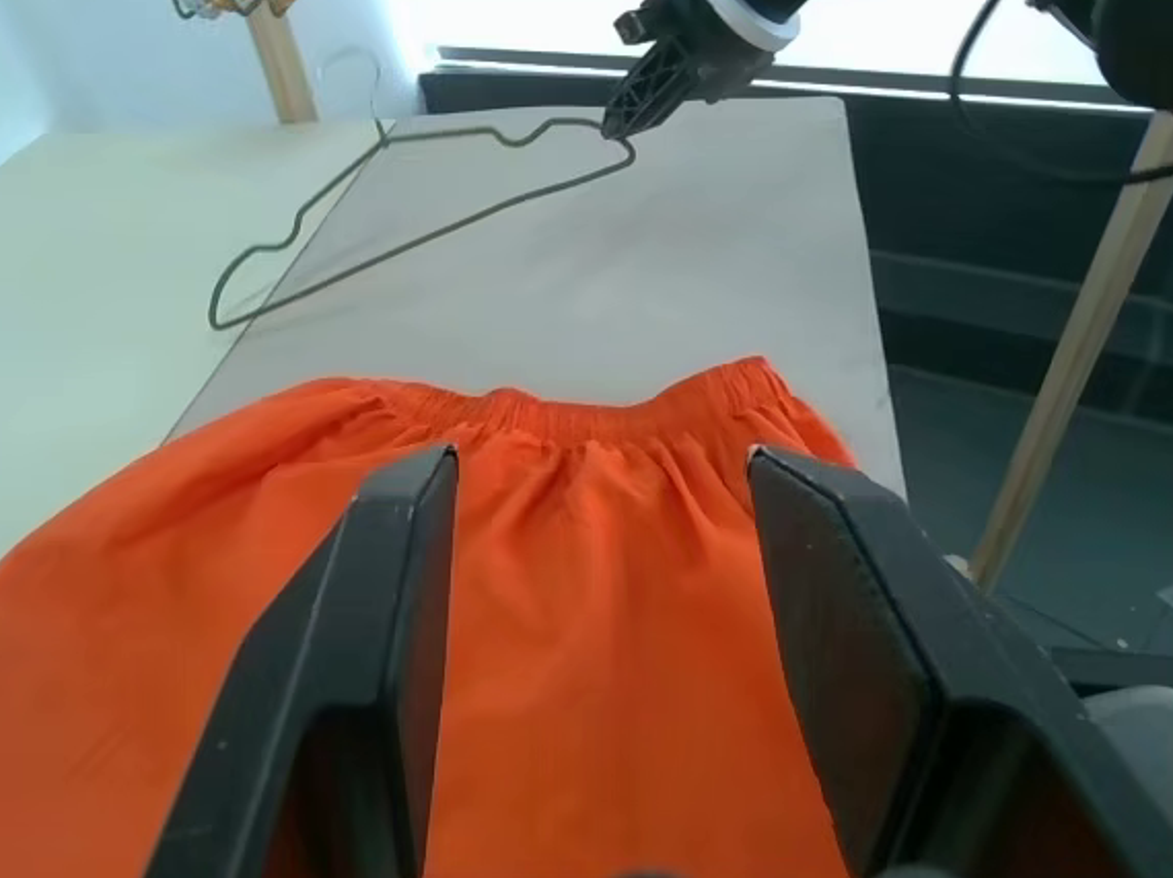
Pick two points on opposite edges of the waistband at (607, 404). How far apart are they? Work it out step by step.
Real span ≈ 18.3 cm
Opposite edges: (402, 417), (788, 393)
Span in pixels = √((788 − 402)² + (417 − 393)²) = 387 px
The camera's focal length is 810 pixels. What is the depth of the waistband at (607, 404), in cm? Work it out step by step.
Depth = focal length × real span ÷ span in pixels = 810 × 18.3 ÷ 387 = 38.3 cm
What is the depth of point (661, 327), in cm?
46.8
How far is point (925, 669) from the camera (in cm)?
6.2
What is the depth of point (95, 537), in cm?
33.2
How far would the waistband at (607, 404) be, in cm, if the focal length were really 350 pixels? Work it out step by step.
Depth = focal length × real span ÷ span in pixels = 350 × 18.3 ÷ 387 = 16.6 cm
